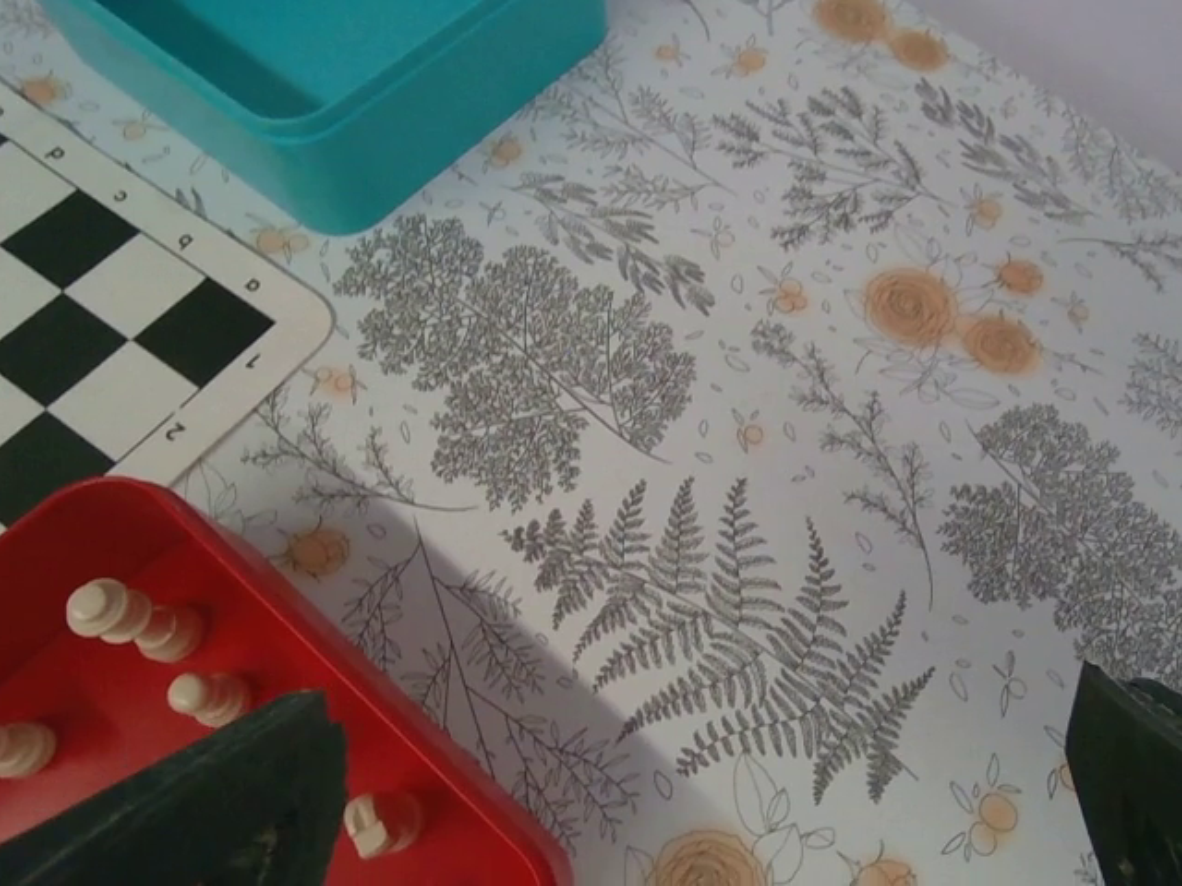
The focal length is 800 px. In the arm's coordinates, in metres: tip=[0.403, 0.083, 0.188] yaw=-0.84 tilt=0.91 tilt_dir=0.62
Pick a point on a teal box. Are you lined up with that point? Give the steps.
Teal box: pixel (401, 96)
Going straight down, the gripper lands at: (656, 798)
Offset right in the image ≈ -0.108 m
Offset up in the image ≈ 0.243 m
Image right, in the arm's axes = (cos(yaw), sin(yaw)) = (cos(-0.84), sin(-0.84)) = (0.667, -0.745)
Image up, in the arm's axes = (-sin(yaw), cos(yaw)) = (0.745, 0.667)
Move = offset right × image right + offset up × image up = -0.108 × (0.667, -0.745) + 0.243 × (0.745, 0.667) = (0.109, 0.243) m
Goal = tip + move = (0.403, 0.083) + (0.109, 0.243) = (0.512, 0.326) m
Distance to move = √(0.109² + 0.243²) = 0.266 m
Lined up (within 0.02 m)? 0.266 ≥ 0.02, so no
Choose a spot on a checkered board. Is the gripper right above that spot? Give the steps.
Checkered board: pixel (113, 327)
Going straight down, the gripper lands at: (656, 798)
Offset right in the image ≈ -0.215 m
Offset up in the image ≈ 0.163 m
Image right, in the arm's axes = (cos(yaw), sin(yaw)) = (cos(-0.84), sin(-0.84)) = (0.667, -0.745)
Image up, in the arm's axes = (-sin(yaw), cos(yaw)) = (0.745, 0.667)
Move = offset right × image right + offset up × image up = -0.215 × (0.667, -0.745) + 0.163 × (0.745, 0.667) = (-0.022, 0.269) m
Goal = tip + move = (0.403, 0.083) + (-0.022, 0.269) = (0.381, 0.352) m
Distance to move = √((-0.022)² + 0.269²) = 0.270 m
Lined up (within 0.02 m)? 0.270 ≥ 0.02, so no
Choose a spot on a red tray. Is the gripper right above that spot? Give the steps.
Red tray: pixel (10, 669)
Going straight down, the gripper lands at: (656, 798)
Offset right in the image ≈ -0.204 m
Offset up in the image ≈ 0.034 m
Image right, in the arm's axes = (cos(yaw), sin(yaw)) = (cos(-0.84), sin(-0.84)) = (0.667, -0.745)
Image up, in the arm's axes = (-sin(yaw), cos(yaw)) = (0.745, 0.667)
Move = offset right × image right + offset up × image up = -0.204 × (0.667, -0.745) + 0.034 × (0.745, 0.667) = (-0.111, 0.175) m
Goal = tip + move = (0.403, 0.083) + (-0.111, 0.175) = (0.292, 0.258) m
Distance to move = √((-0.111)² + 0.175²) = 0.207 m
Lined up (within 0.02 m)? 0.207 ≥ 0.02, so no
